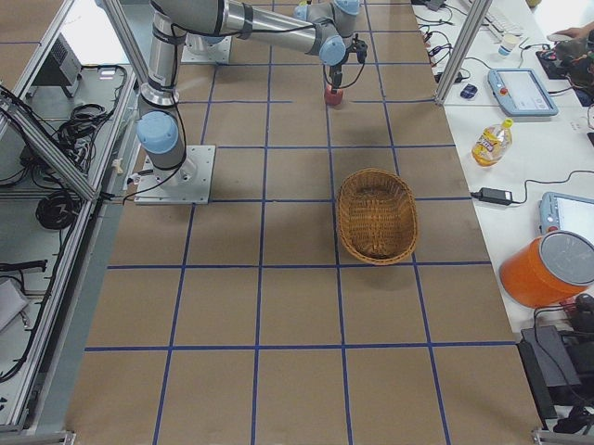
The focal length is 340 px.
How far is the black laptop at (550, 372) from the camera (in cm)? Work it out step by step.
Physical size ≈ 13.6 cm
Endpoints: (526, 380), (575, 364)
Size in pixels = √((575 − 526)² + (380 − 364)²) = 52 px
Depth = focal length × physical size ÷ size in pixels = 340 × 13.6 ÷ 52 = 88.9 cm
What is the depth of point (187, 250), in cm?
108.9
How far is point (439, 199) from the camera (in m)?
1.177
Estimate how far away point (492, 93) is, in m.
1.538
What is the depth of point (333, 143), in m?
1.307
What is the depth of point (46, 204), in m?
1.924
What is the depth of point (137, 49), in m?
1.200
